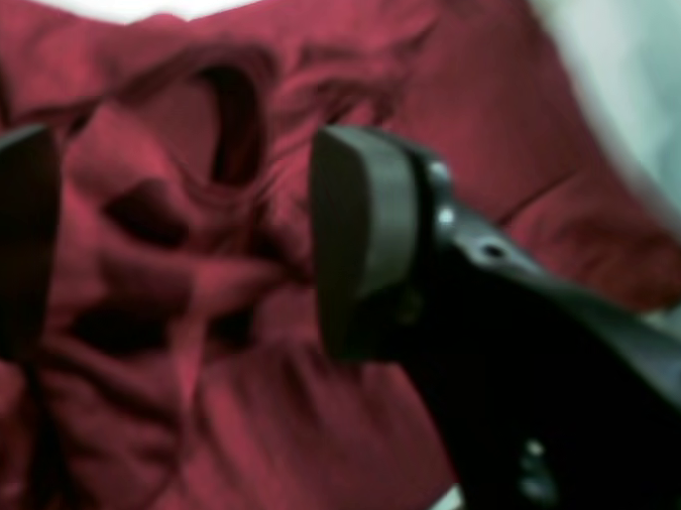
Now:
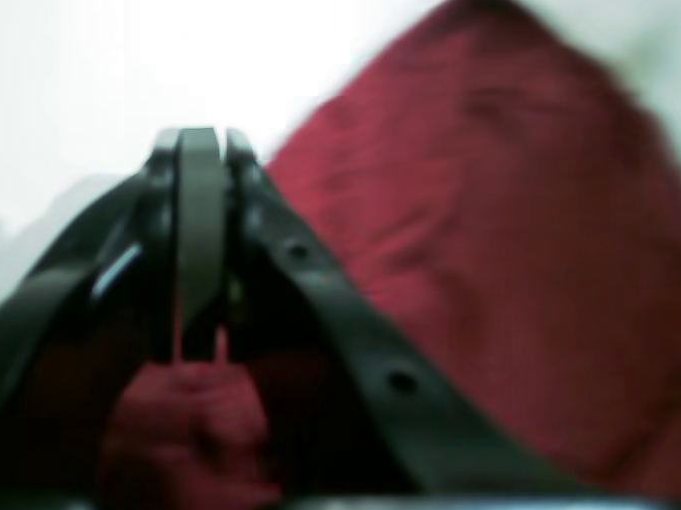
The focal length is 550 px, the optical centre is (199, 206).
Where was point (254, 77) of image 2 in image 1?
out of view
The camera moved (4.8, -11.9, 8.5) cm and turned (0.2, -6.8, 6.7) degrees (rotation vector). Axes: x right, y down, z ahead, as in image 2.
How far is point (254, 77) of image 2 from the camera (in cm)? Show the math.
Match in image 1: out of view, so can't triangulate
Depth by eye ≈ 19.8 cm
